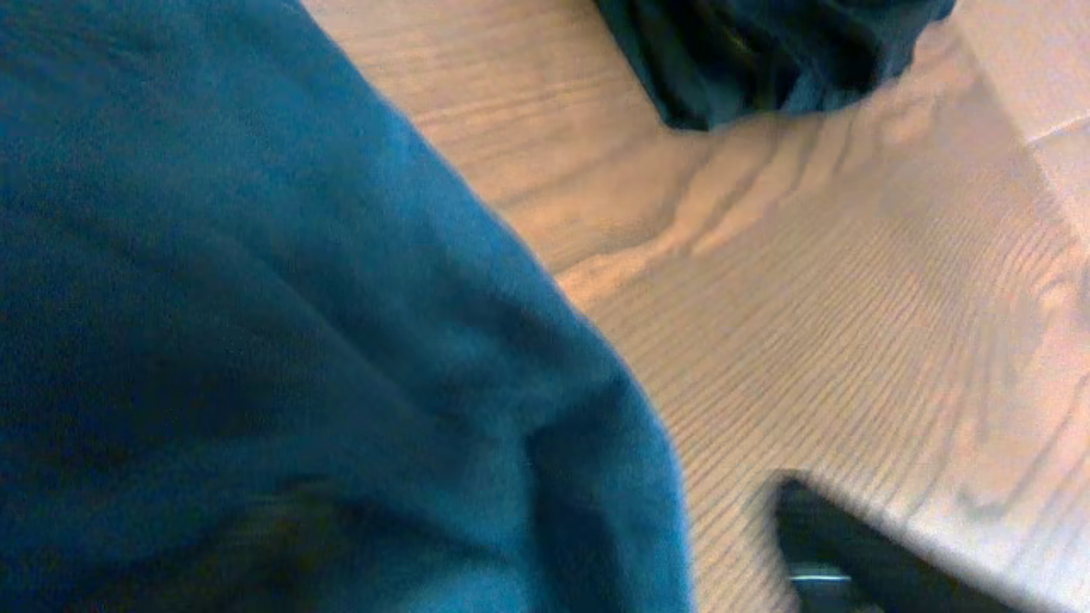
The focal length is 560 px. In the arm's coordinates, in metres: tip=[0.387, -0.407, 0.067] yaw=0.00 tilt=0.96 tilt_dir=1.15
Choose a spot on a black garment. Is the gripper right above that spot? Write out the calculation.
Black garment: at (733, 58)
Going straight down, the gripper lands at: (415, 512)
Gap right in the picture ≈ 0.113 m
Gap up in the picture ≈ 0.192 m
Picture right, in the arm's axes = (cos(yaw), sin(yaw)) = (cos(0.00), sin(0.00)) = (1.000, 0.000)
Picture up, in the arm's axes = (-sin(yaw), cos(yaw)) = (0.000, 1.000)
Move = gap right × picture right + gap up × picture up = 0.113 × (1.000, 0.000) + 0.192 × (0.000, 1.000) = (0.113, 0.192) m
New position = tip + move = (0.387, -0.407) + (0.113, 0.192) = (0.500, -0.215) m
Length of the move = √(0.113² + 0.192²) = 0.223 m
Lined up (within 0.02 m)? 0.223 ≥ 0.02, so no
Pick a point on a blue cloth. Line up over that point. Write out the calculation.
Blue cloth: at (285, 317)
Going straight down, the gripper lands at: (415, 512)
Gap right in the picture ≈ -0.041 m
Gap up in the picture ≈ 0.048 m
Picture right, in the arm's axes = (cos(yaw), sin(yaw)) = (cos(0.00), sin(0.00)) = (1.000, 0.000)
Picture up, in the arm's axes = (-sin(yaw), cos(yaw)) = (0.000, 1.000)
Move = gap right × picture right + gap up × picture up = -0.041 × (1.000, 0.000) + 0.048 × (0.000, 1.000) = (-0.041, 0.048) m
New position = tip + move = (0.387, -0.407) + (-0.041, 0.048) = (0.346, -0.359) m
Length of the move = √((-0.041)² + 0.048²) = 0.063 m
Lined up before moving (within 0.02 m)? 0.063 ≥ 0.02, so no
